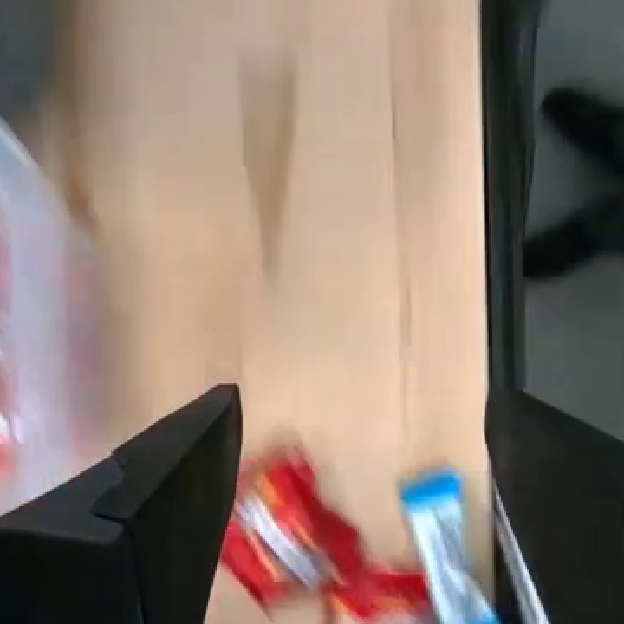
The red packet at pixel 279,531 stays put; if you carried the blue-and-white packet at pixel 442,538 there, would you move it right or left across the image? left
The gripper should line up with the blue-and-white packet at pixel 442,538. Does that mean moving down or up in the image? down
